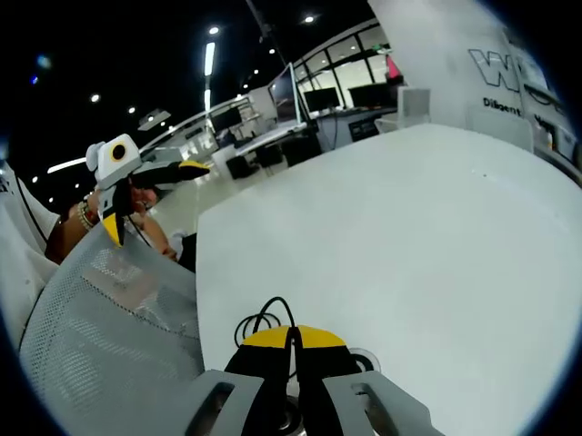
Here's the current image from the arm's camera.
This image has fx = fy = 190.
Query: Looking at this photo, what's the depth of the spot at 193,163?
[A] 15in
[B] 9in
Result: [B] 9in
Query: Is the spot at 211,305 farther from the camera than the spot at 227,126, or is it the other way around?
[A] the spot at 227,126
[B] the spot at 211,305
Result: [A] the spot at 227,126
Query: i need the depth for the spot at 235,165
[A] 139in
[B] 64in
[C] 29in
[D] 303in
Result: [A] 139in
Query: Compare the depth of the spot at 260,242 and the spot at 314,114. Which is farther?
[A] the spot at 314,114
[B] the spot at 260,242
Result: [A] the spot at 314,114
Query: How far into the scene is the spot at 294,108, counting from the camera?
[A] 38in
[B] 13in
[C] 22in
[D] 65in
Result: [C] 22in
